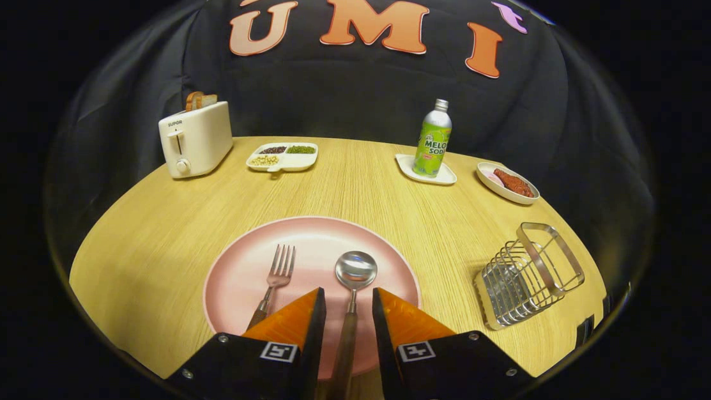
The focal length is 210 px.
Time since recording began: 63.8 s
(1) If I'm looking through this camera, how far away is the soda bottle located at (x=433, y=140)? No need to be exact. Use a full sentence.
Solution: The camera is separated from the soda bottle located at (x=433, y=140) by 38 centimetres.
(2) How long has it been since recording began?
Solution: 63.8 s
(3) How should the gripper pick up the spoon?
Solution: Grip it gently by the handle
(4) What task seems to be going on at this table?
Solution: Arranging or picking up tableware
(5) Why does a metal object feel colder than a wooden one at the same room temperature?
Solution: Metal conducts heat away from your skin faster than wood does.
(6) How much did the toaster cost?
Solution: Can't tell from the photo
